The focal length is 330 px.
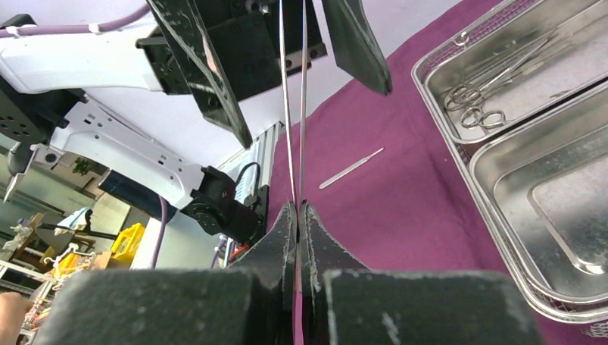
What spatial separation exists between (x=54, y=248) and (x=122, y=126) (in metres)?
4.450

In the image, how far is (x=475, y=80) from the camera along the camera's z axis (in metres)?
0.435

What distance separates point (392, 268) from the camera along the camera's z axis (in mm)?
369

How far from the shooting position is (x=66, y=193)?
15.560ft

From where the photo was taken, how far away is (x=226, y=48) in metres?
0.209

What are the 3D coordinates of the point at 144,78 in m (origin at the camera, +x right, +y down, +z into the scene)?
(-0.158, -0.093, 0.321)

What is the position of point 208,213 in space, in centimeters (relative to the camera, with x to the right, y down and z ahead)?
(-14.7, 6.3, 50.4)

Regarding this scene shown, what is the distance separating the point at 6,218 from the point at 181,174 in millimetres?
5135

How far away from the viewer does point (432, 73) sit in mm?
437

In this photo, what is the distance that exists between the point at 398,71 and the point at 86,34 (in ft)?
1.523

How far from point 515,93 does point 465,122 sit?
0.061 m

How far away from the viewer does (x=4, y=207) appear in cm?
413.8

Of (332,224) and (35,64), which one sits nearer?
(35,64)

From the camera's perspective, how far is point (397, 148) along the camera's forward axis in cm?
47.1

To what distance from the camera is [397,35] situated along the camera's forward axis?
2.149ft

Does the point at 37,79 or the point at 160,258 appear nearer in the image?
the point at 37,79

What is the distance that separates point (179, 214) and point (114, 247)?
279.1cm

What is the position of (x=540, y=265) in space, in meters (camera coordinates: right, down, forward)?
(0.198, 0.078, 0.271)

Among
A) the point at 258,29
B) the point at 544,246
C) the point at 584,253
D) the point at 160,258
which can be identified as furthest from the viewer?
the point at 160,258

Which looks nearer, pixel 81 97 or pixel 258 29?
pixel 258 29

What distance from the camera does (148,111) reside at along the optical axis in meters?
0.789

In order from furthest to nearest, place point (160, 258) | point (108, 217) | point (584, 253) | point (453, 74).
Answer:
point (108, 217), point (160, 258), point (453, 74), point (584, 253)

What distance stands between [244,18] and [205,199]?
1.139 feet
